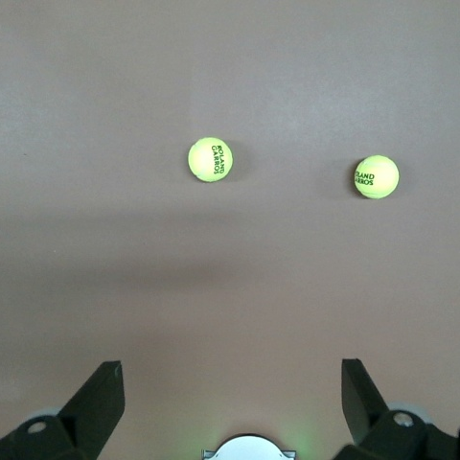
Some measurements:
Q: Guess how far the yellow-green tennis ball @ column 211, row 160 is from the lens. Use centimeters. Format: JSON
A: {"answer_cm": 56.6}
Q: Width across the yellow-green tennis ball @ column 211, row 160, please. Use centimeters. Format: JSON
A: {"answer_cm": 6.8}
